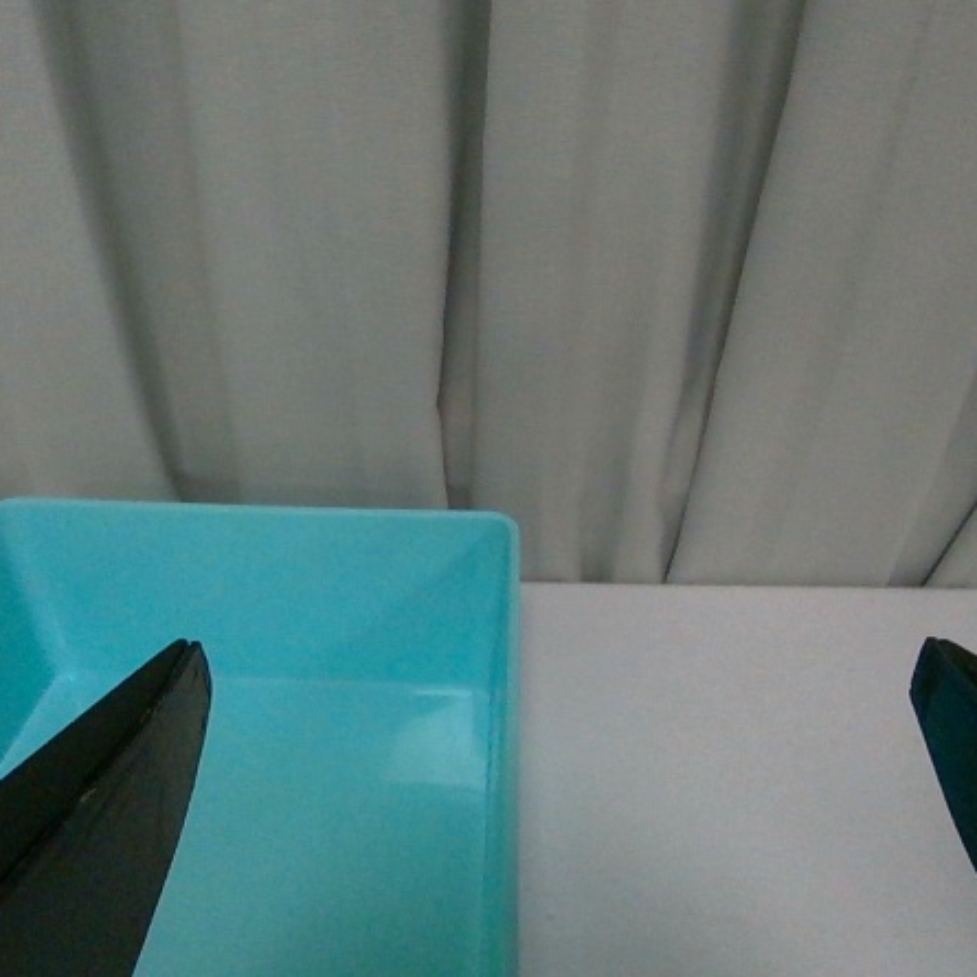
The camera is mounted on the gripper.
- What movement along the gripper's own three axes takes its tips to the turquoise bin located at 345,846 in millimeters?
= 60 left, 249 down, 157 forward
